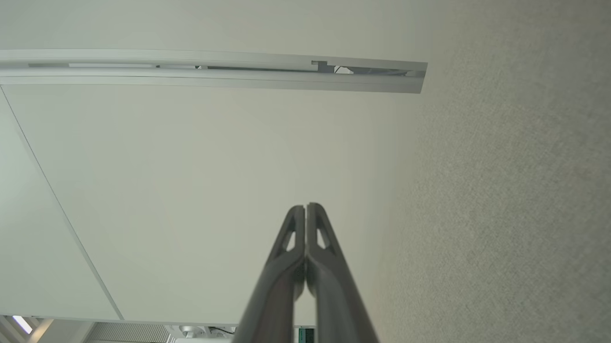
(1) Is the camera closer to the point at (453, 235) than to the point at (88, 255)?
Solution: yes
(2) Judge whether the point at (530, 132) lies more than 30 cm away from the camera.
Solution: no
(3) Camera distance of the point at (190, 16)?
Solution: The z-distance from the camera to the point at (190, 16) is 60.5 cm.
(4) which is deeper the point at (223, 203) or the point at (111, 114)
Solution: Of the point at (223, 203) and the point at (111, 114), the more distant from the viewpoint is the point at (223, 203).
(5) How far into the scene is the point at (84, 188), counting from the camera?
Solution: Seen from the camera, the point at (84, 188) lies at a depth of 80.6 cm.
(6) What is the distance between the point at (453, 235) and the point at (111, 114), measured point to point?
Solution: A string stretched from the point at (453, 235) to the point at (111, 114) would measure 76.2 cm.
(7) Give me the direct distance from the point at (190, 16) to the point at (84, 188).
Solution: The distance of the point at (190, 16) from the point at (84, 188) is about 58.3 cm.
